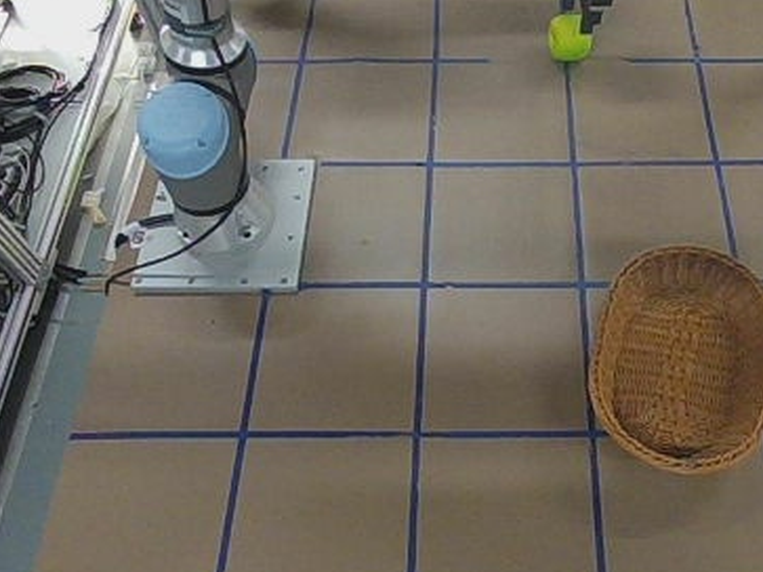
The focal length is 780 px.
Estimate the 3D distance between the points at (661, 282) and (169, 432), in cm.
73.0
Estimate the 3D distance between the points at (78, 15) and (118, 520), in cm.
207.1
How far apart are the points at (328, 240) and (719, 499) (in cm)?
69.6
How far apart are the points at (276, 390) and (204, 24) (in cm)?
49.9
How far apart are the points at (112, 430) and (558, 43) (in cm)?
95.4
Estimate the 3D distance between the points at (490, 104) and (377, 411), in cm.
60.4
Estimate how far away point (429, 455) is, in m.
1.049
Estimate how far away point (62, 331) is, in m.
2.068
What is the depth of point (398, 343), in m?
1.132
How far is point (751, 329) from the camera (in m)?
1.093
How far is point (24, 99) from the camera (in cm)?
226.8
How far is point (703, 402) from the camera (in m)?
1.063
